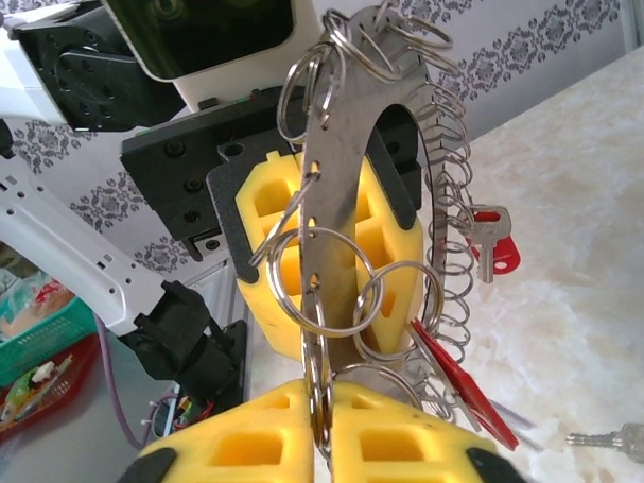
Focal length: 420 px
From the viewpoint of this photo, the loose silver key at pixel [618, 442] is 27.0 centimeters away.
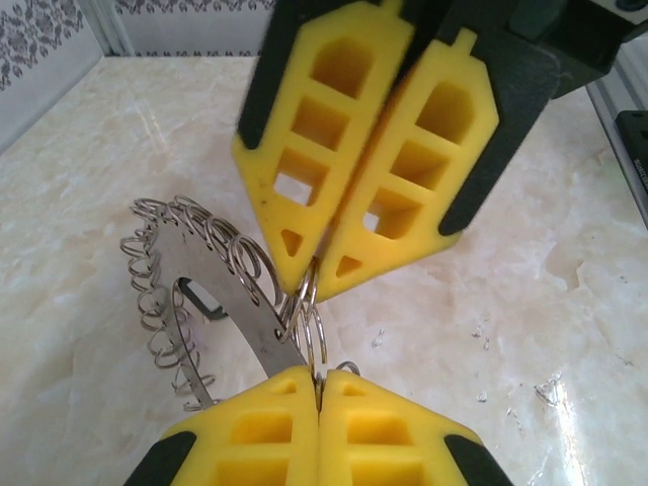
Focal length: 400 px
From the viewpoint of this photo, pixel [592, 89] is 46.8 centimeters away.
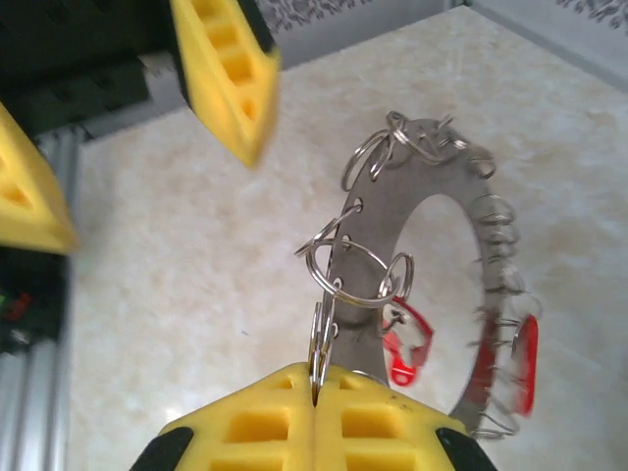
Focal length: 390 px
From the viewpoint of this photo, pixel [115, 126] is 67.1 centimeters away.
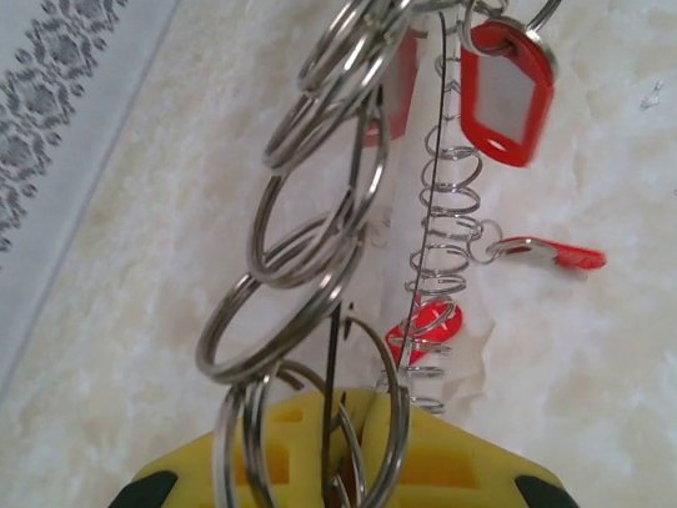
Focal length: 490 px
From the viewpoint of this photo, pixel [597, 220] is 23.5 centimeters away.
